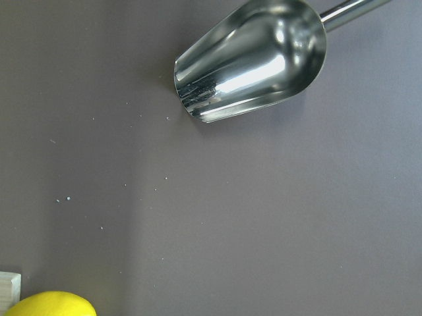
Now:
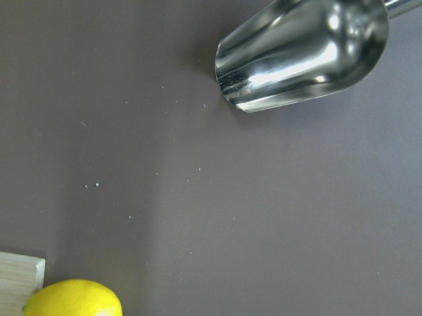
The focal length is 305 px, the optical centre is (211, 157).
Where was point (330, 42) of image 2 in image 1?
[278, 54]
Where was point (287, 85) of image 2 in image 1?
[242, 96]
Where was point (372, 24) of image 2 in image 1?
[313, 37]
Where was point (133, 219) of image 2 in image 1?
[105, 230]
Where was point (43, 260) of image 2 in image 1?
[19, 275]
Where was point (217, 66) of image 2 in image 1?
[177, 80]
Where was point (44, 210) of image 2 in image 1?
[18, 226]
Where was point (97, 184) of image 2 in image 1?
[68, 198]
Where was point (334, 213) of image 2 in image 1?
[296, 212]
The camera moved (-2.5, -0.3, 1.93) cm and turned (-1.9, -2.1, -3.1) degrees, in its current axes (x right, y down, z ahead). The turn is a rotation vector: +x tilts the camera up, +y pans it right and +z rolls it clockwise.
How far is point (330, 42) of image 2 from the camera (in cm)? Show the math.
In image 1: (278, 54)
Lens distortion: small
With the camera's turn undone = (278, 54) rotated by (1.9, 2.1, 3.1) degrees = (297, 46)
Shift in x = 297 − 330 = -33 px
Pixels from centre = 297 − 211 = 86 px
Depth = (focal length × move right − pixels from centre × move ahead) ÷ shift = (305 × (-2.5) − 86 × 1.93) ÷ (-33) = (-762.5 − 165.98) ÷ (-33) = -928.48 ÷ (-33) = 28.1 cm
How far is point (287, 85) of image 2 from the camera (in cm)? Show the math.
In image 1: (242, 96)
Lens distortion: small
With the camera's turn undone = (242, 96) rotated by (1.9, 2.1, 3.1) degrees = (257, 87)
Shift in x = 257 − 287 = -30 px
Pixels from centre = 257 − 211 = 46 px
Depth = (focal length × move right − pixels from centre × move ahead) ÷ shift = (305 × (-2.5) − 46 × 1.93) ÷ (-30) = (-762.5 − 88.78) ÷ (-30) = -851.28 ÷ (-30) = 28.4 cm
